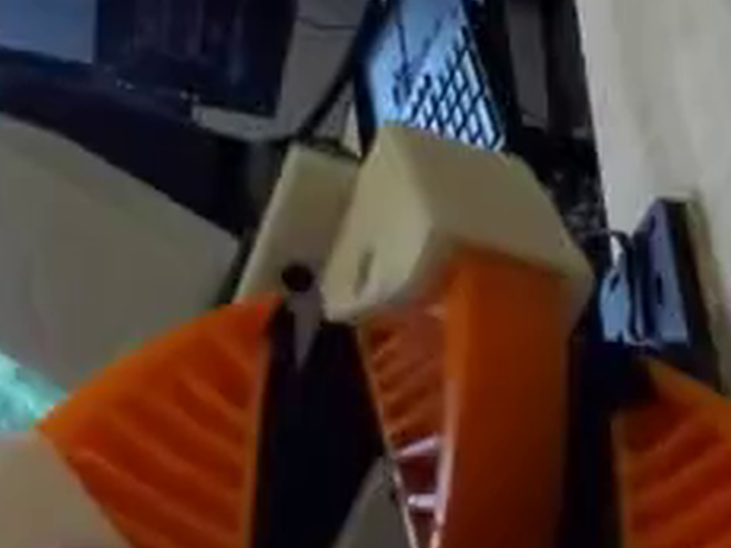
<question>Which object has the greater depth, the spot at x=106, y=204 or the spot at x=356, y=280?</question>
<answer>spot at x=106, y=204</answer>
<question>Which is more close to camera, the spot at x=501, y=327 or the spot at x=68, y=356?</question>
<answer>spot at x=501, y=327</answer>
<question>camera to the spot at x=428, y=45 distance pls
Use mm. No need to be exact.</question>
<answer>893</answer>
